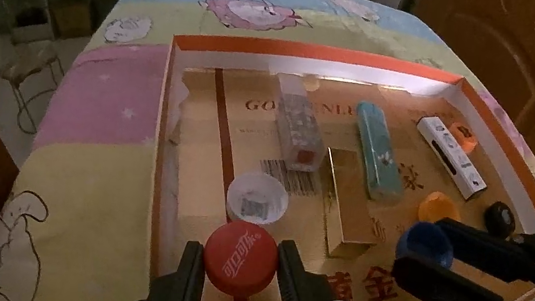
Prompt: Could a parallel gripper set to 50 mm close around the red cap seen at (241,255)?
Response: Yes

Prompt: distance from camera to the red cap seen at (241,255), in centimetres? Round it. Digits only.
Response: 11

